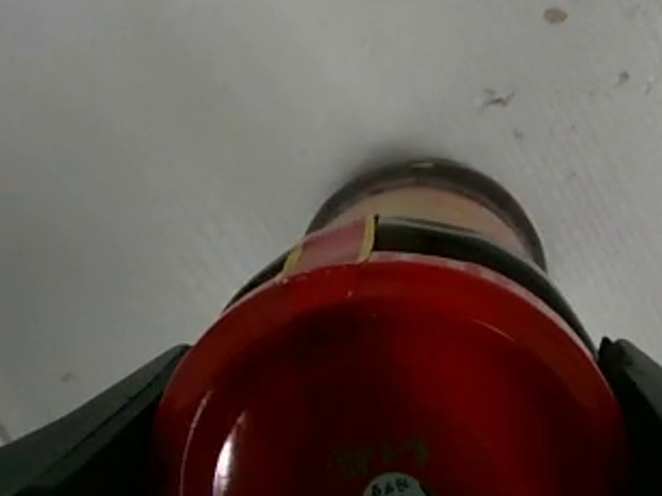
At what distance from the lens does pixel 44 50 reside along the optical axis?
0.807 ft

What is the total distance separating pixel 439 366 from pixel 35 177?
180 mm

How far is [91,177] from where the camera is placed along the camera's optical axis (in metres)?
0.252

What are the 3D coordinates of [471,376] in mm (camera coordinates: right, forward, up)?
(18, 108, -17)

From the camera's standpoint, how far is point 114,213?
0.829 feet

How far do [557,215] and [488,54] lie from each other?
0.048 m

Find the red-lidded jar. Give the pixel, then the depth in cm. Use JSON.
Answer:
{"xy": [390, 490], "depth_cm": 11.2}

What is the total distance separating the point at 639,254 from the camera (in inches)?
8.96

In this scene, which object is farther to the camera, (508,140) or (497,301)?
(508,140)

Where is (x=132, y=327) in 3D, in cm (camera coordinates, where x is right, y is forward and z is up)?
(-5.8, 25.9, -2.4)

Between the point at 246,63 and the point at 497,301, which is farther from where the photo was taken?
the point at 246,63

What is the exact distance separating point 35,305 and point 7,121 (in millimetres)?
54

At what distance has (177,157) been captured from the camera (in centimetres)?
24.6

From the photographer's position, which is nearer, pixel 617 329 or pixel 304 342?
pixel 304 342

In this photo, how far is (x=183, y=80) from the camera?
24.1 centimetres

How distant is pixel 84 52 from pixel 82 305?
73mm

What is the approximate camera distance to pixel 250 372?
111mm

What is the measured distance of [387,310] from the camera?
108mm
